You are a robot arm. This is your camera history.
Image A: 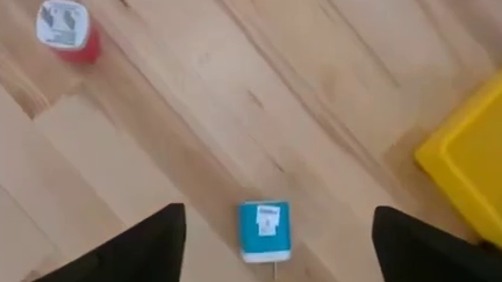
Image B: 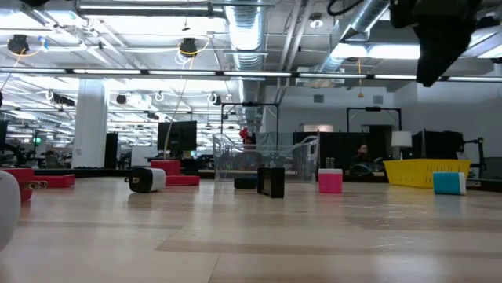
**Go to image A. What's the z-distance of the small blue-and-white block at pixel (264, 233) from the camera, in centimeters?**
24.4

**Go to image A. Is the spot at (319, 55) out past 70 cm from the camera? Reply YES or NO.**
NO.

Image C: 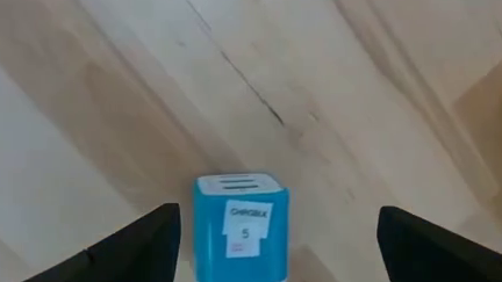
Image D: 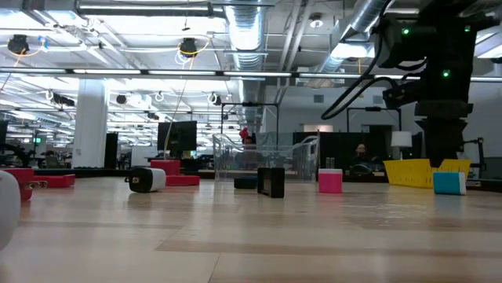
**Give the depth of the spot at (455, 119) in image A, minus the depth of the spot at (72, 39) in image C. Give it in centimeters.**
15.9

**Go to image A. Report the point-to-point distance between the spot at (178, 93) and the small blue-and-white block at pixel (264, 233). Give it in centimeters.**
11.9

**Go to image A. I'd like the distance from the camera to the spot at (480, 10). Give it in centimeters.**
32.5

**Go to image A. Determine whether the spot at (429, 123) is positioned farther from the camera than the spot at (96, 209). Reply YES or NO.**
YES.

